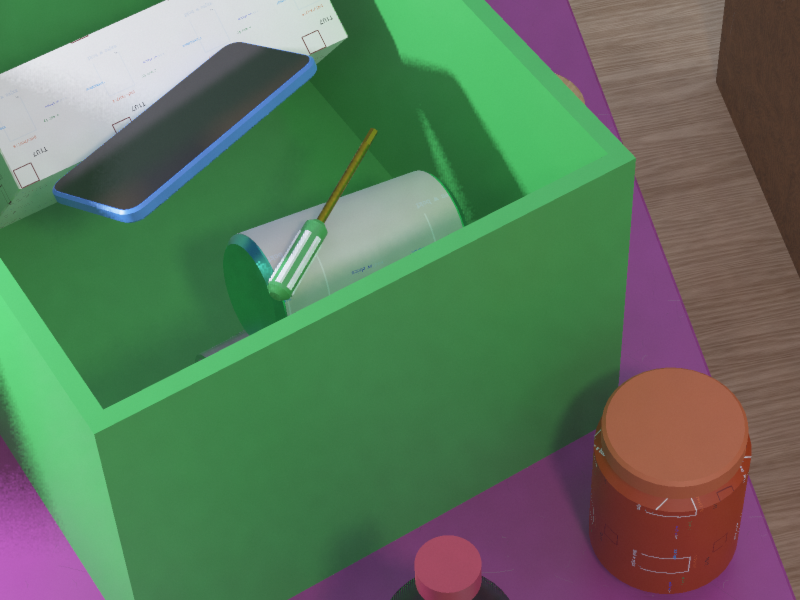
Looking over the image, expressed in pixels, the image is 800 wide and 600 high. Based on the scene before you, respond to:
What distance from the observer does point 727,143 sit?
7.725 feet

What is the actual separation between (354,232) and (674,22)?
137.4 cm

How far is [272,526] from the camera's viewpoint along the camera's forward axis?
3.703 feet

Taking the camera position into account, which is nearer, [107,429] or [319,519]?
[107,429]

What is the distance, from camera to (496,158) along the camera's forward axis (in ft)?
3.977

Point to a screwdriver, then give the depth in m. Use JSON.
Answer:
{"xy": [311, 236], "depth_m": 1.143}

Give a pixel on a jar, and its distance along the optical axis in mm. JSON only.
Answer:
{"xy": [669, 480], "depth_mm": 1102}

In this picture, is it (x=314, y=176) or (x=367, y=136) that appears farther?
(x=314, y=176)

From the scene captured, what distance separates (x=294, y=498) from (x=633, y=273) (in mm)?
302

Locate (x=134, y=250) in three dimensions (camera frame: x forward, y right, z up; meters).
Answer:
(1.341, -0.162, 0.030)

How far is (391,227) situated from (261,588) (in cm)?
20.3

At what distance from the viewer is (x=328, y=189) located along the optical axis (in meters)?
1.367

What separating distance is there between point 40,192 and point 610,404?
357mm

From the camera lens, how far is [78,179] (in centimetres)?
115.6

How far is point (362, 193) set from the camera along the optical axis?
3.910 ft

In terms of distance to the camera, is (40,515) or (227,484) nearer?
(227,484)

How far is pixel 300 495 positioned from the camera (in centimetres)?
112.3

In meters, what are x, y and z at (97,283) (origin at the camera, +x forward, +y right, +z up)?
(1.326, -0.182, 0.010)

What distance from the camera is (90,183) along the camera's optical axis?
1.149m
